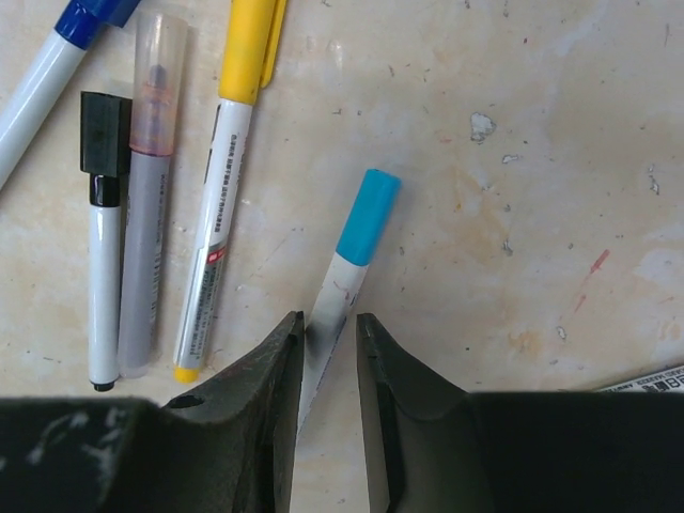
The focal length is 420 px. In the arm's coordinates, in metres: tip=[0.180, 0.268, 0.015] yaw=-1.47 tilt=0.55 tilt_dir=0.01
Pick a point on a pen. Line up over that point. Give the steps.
Pen: at (338, 297)
Going straight down, the gripper lands at: (331, 316)
Offset right in the image: about 0.002 m
Offset up in the image: about 0.010 m
Image right, in the arm's axes = (cos(yaw), sin(yaw)) = (cos(-1.47), sin(-1.47)) = (0.101, -0.995)
Image up, in the arm's axes = (-sin(yaw), cos(yaw)) = (0.995, 0.101)
Move = offset right * image right + offset up * image up = 0.002 * (0.101, -0.995) + 0.010 * (0.995, 0.101) = (0.010, -0.001) m
Goal = tip + move = (0.180, 0.268) + (0.010, -0.001) = (0.190, 0.267) m
Length of the move = sqrt(0.010^2 + (-0.001)^2) = 0.010 m
Lined up before moving (within 0.02 m)? 0.010 < 0.02, so yes
